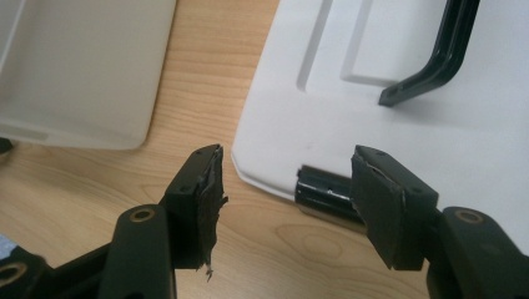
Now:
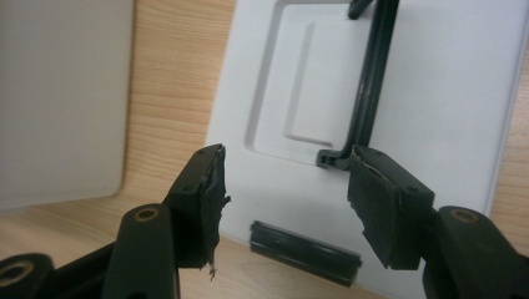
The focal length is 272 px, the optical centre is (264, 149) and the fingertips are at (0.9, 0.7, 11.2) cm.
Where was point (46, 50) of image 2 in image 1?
out of view
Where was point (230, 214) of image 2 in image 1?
[273, 160]
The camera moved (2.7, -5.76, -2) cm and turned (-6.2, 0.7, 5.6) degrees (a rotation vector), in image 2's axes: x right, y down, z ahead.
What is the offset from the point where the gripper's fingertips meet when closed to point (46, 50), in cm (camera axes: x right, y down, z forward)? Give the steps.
In image 1: out of view, so can't triangulate
Depth by eye ≈ 19.5 cm
Right of the camera = (x - centre x) · depth / focal length = (46 - 264) · 19.5 / 272 = -15.6 cm
Down from the camera = (y - centre y) · depth / focal length = (50 - 149) · 19.5 / 272 = -7.1 cm
From the fingertips = (right, down, depth) - fingertips = (-15.6, -7.1, 19.5) - (0.9, 0.7, 11.2) = (-16.5, -7.8, 8.3) cm
Would the fingertips close on that exact spot? no
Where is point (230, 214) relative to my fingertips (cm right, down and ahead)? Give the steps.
In image 1: (273, 160)
Lens distortion: small
Corrected for the turn = (273, 160) rotated by (6.2, -0.7, -5.6) degrees = (269, 130)
Disparity in y = 130 - 214 = -84 px
Pixels from centre = 130 - 149 = -19 px
Depth = (focal length · move down - pixels from centre · move ahead) / disparity = (272 · (-5.76) - (-19) · (-2)) / (-84) = (-1566.72 - 38) / (-84) = -1604.72 / (-84) = 19.1 cm
Right of the camera = (x - centre x) · depth / focal length = (230 - 264) · 19.1 / 272 = -2.4 cm
Down from the camera = (y - centre y) · depth / focal length = (214 - 149) · 19.1 / 272 = 4.6 cm
From the fingertips = (right, down, depth) - fingertips = (-2.4, 4.6, 19.1) - (0.9, 0.7, 11.2) = (-3.3, 3.9, 7.9) cm
Would the fingertips close on that exact spot? no
